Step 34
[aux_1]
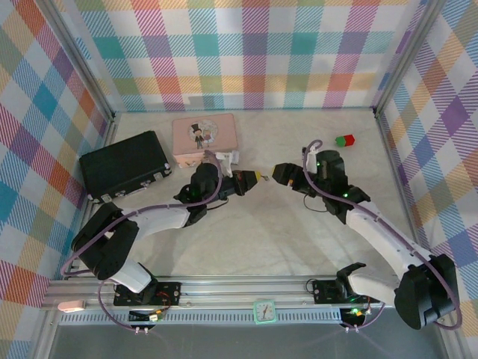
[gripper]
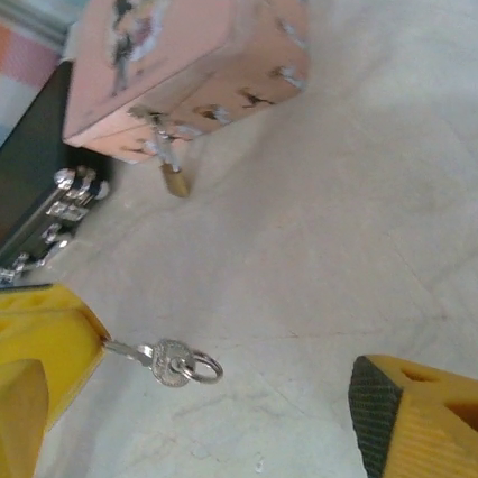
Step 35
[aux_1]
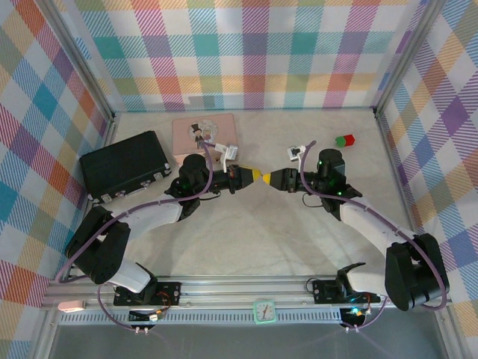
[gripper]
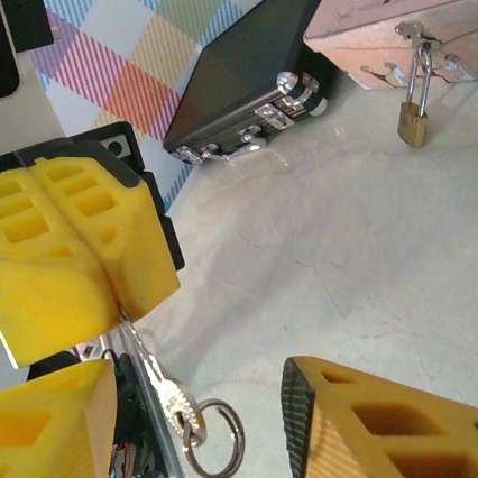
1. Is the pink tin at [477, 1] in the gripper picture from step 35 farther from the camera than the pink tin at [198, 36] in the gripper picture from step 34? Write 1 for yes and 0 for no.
0
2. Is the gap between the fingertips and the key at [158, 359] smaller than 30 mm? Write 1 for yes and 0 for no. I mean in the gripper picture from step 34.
0
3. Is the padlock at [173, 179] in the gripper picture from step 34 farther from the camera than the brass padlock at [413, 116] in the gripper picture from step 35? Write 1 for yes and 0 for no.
1
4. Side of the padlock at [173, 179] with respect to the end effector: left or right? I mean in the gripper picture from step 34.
left
